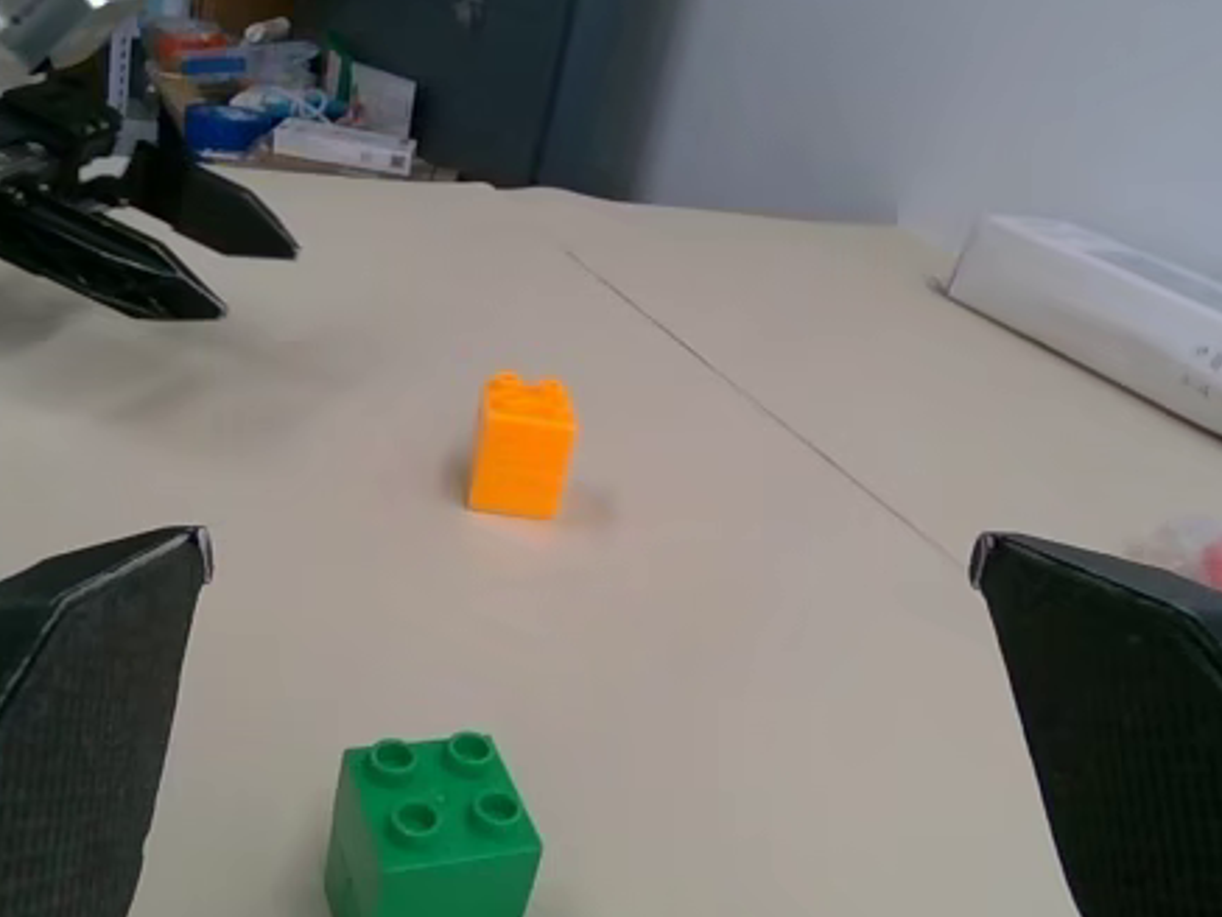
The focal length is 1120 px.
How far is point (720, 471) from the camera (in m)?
0.447
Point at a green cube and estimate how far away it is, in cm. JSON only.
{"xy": [434, 859], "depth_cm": 19.2}
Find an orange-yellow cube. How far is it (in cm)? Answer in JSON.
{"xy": [521, 443], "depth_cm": 36.6}
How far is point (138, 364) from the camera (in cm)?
42.4
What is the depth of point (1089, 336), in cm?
70.6
